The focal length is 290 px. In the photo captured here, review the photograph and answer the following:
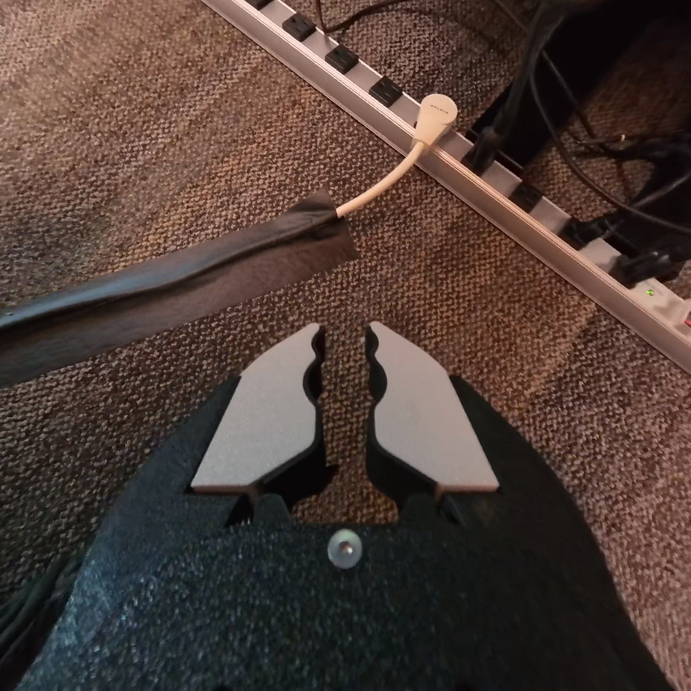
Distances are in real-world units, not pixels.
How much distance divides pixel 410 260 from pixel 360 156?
5.55 inches

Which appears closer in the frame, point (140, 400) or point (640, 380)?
point (140, 400)

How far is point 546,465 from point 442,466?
0.024 meters

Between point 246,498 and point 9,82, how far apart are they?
1.879 feet

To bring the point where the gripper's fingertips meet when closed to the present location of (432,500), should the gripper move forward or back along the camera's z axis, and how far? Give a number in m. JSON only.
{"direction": "back", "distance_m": 0.084}

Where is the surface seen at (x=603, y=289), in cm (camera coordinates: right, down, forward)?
(27.0, -5.9, 30.3)

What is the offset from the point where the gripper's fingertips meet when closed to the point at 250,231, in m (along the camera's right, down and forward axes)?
(-0.105, -0.117, 0.175)

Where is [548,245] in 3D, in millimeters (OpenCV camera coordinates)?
(215, -105, 307)

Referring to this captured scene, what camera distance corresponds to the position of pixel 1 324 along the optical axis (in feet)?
0.940

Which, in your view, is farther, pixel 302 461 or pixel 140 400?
pixel 140 400

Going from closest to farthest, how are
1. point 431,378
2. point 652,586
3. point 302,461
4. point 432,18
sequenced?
1. point 302,461
2. point 431,378
3. point 652,586
4. point 432,18

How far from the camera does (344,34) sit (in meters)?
0.371

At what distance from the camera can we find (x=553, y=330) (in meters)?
0.317

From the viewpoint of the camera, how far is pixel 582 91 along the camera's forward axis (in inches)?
13.48

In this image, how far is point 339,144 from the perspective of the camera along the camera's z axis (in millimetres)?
345

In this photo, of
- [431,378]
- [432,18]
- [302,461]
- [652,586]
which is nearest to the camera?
[302,461]

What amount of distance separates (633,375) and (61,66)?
0.742 meters

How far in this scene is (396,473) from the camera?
0.069 m

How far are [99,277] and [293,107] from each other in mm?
295

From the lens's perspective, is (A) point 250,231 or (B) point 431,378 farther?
(A) point 250,231

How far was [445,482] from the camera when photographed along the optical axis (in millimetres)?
64

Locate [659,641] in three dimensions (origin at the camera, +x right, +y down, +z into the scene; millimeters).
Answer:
(294, 276, 271)

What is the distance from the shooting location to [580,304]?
0.324 meters

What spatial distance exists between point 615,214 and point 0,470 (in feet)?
2.017

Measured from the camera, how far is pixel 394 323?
0.311 meters

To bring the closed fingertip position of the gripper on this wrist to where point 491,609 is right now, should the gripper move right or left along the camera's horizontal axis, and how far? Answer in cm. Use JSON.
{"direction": "right", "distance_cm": 2.1}

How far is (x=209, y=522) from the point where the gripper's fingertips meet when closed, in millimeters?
101
